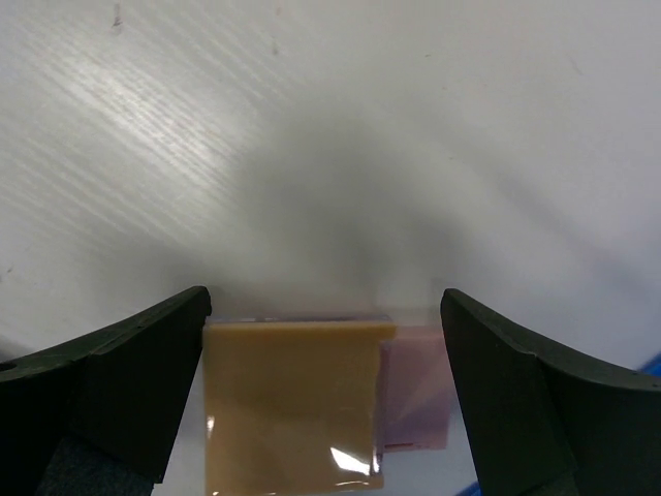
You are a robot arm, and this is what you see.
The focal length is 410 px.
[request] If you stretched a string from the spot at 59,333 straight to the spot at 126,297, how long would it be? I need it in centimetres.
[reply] Roughly 2.7 cm.
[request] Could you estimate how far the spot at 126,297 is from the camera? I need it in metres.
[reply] Roughly 0.147 m.
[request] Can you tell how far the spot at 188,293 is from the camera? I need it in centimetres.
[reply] Roughly 13.5 cm.
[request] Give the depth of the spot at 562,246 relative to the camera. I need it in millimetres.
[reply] Roughly 174 mm.
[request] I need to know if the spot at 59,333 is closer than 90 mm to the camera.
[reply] No.
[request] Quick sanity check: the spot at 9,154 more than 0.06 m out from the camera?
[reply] Yes.
